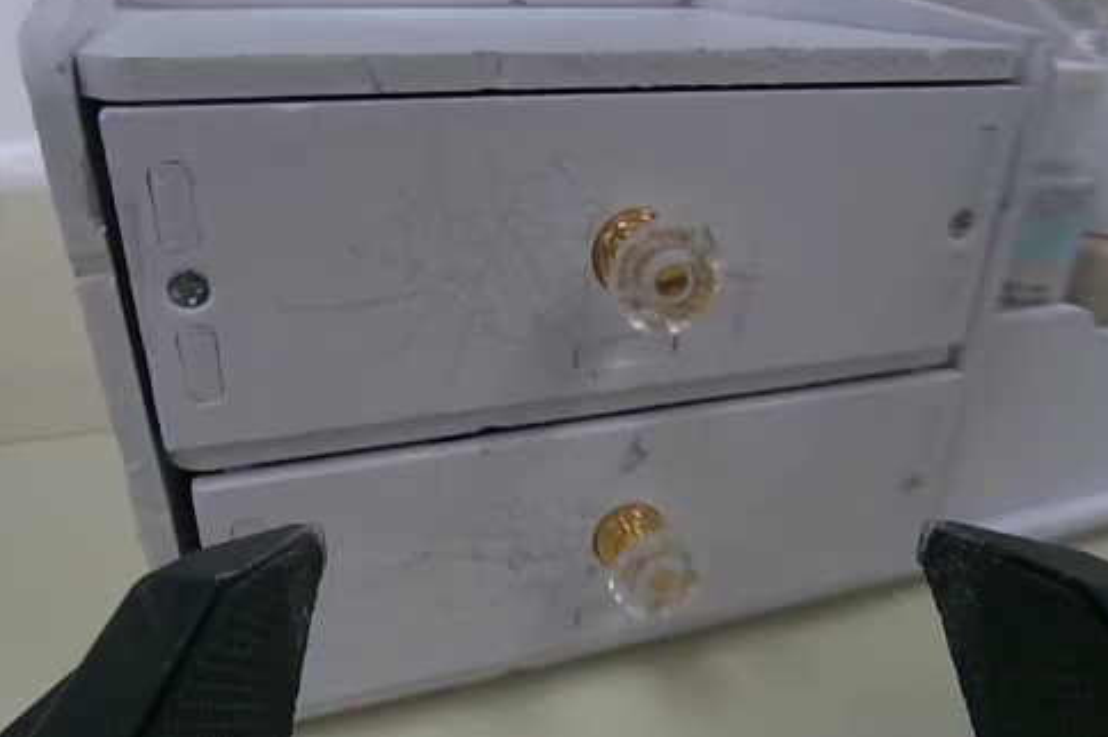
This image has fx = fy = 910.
1. For this image, determine the depth of the gold knob seen at <660, 266>. A rough figure will do.
Roughly 0.14 m.
2. To pick up the gold knob seen at <660, 266>, how wide is it across? A rough figure will do.
About 0.02 m.
